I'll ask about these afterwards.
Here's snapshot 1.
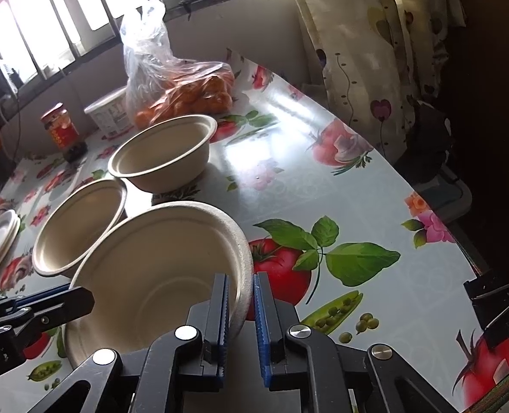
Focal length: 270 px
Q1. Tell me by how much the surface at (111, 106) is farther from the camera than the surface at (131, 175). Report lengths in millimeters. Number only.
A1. 239

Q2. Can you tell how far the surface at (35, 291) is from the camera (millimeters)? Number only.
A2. 228

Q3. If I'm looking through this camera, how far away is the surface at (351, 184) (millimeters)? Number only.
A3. 226

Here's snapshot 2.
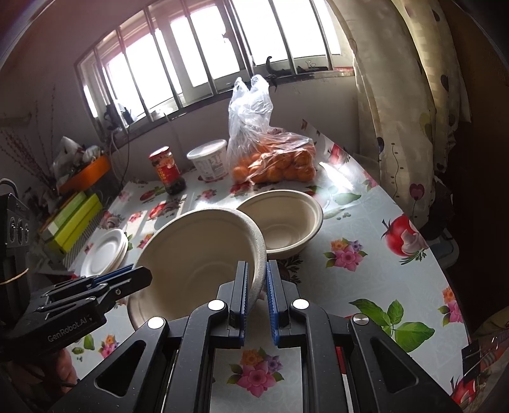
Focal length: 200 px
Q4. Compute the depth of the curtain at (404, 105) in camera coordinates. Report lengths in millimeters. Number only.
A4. 291

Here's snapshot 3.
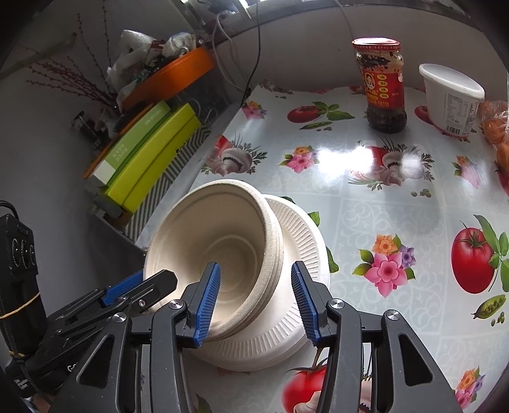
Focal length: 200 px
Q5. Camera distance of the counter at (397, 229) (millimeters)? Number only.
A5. 152

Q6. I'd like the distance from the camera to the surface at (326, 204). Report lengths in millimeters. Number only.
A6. 203

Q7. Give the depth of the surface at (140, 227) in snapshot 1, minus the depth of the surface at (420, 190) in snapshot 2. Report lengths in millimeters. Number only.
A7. -167

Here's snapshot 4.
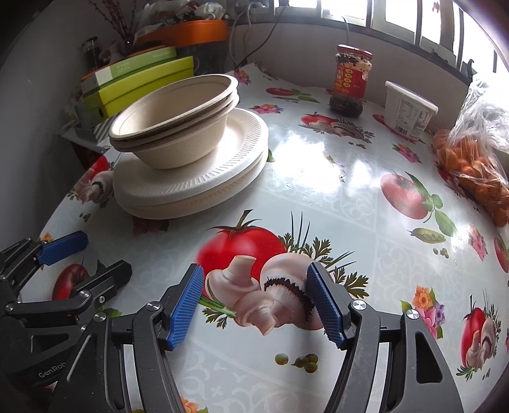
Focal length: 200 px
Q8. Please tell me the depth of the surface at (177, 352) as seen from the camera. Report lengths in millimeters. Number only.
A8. 92

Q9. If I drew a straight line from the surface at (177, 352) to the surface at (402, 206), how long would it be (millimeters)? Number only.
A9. 230

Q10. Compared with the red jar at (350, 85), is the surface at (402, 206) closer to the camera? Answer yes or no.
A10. yes

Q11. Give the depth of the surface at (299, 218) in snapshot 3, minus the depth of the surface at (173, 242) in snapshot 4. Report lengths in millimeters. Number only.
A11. 30

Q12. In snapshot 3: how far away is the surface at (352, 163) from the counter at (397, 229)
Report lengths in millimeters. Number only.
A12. 104

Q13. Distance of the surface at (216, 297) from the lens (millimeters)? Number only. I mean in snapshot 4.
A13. 117

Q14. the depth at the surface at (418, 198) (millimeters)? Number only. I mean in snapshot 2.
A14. 358

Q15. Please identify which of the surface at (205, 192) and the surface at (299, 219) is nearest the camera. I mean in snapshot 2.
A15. surface at (299, 219)

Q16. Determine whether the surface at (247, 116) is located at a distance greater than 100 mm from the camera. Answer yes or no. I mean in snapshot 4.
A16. yes

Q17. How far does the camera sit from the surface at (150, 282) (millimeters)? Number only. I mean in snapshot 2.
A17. 148

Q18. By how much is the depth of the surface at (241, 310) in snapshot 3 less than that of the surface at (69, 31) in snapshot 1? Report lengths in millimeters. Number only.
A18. 395

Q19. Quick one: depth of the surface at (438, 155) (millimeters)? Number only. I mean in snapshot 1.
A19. 534

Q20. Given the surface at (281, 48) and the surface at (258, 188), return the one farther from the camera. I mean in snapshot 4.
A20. surface at (281, 48)

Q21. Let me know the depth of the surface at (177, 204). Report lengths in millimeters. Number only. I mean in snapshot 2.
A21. 491

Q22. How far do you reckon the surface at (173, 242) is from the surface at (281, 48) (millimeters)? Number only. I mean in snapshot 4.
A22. 596

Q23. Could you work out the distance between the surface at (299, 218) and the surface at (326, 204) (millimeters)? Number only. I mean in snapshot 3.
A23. 50

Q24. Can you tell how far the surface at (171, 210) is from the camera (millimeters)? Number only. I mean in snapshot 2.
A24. 477

